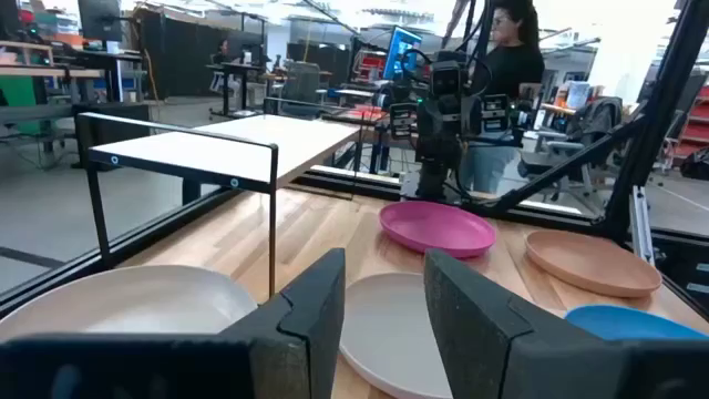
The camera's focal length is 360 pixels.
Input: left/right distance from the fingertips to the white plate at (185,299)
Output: From here, 19.1cm to the left.
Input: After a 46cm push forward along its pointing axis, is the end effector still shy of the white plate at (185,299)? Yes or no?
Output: no
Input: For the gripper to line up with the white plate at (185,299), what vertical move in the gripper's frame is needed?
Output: Just 16.9cm down.
